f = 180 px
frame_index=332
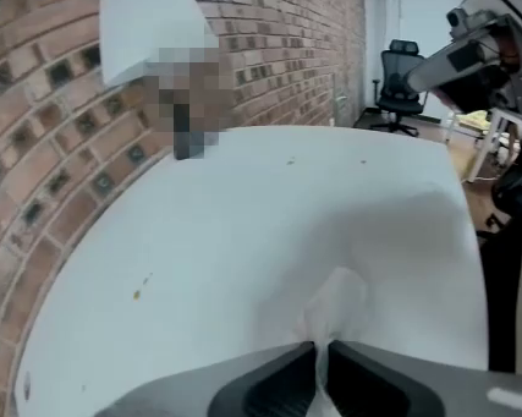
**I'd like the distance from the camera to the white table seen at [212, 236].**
19.9 centimetres

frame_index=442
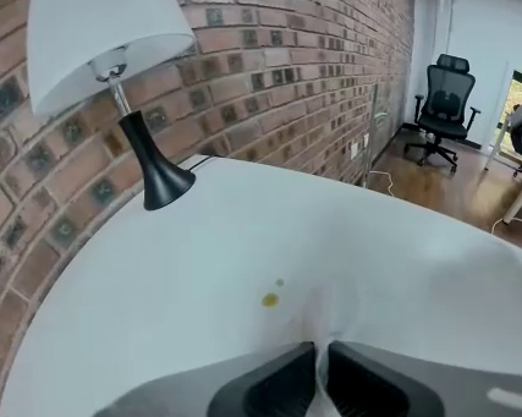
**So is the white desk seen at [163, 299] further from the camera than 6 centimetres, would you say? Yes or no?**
yes

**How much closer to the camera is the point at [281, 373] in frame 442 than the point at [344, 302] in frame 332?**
4.5 centimetres

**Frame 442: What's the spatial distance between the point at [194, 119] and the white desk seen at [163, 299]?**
39.0 centimetres

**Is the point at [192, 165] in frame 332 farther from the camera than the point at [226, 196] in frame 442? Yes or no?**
yes

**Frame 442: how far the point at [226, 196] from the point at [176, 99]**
28.2 centimetres

